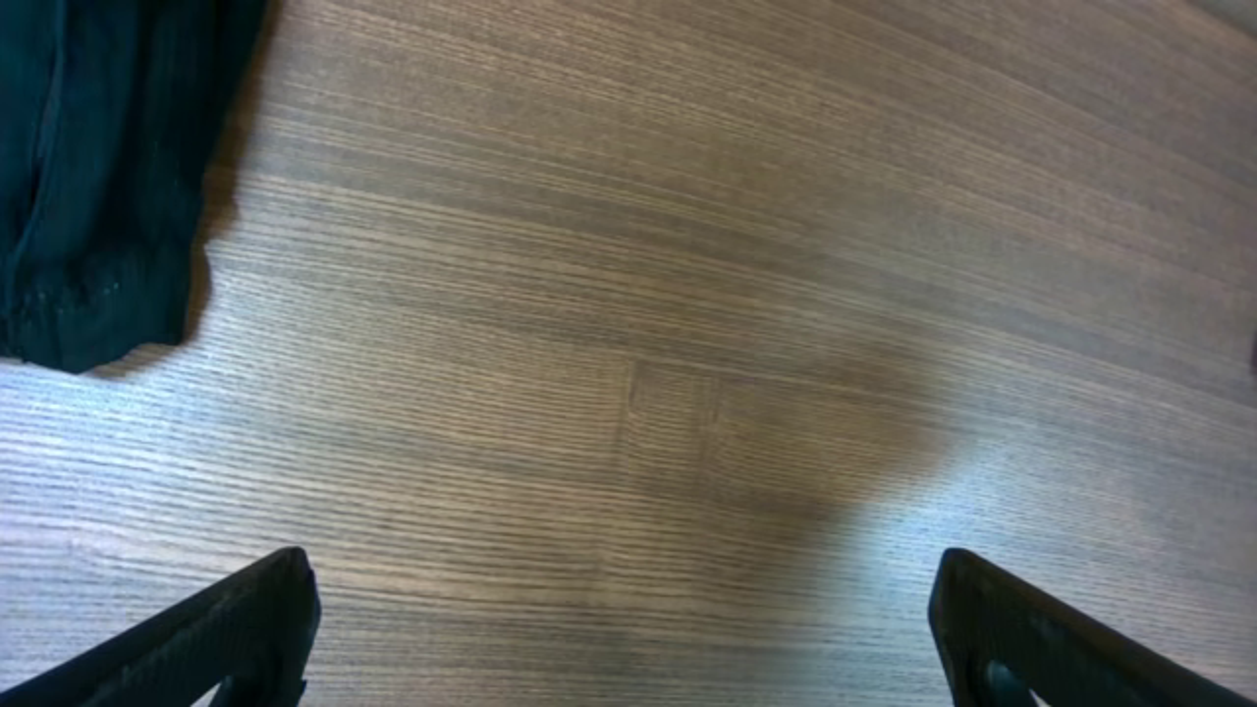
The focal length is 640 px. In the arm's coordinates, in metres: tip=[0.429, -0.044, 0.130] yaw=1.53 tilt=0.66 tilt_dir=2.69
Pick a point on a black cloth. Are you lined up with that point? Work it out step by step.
Black cloth: at (99, 177)
Where the gripper would land if lowered vertically: (511, 500)
Gap right in the image ≈ -0.117 m
Gap up in the image ≈ 0.089 m
Image right, in the arm's axes = (cos(yaw), sin(yaw)) = (cos(1.53), sin(1.53)) = (0.041, 0.999)
Image up, in the arm's axes = (-sin(yaw), cos(yaw)) = (-0.999, 0.041)
Move = gap right × image right + gap up × image up = -0.117 × (0.041, 0.999) + 0.089 × (-0.999, 0.041) = (-0.094, -0.113) m
New position = tip + move = (0.429, -0.044) + (-0.094, -0.113) = (0.335, -0.157) m
Distance to move = √((-0.094)² + (-0.113)²) = 0.147 m
Lined up (within 0.02 m)? 0.147 ≥ 0.02, so no
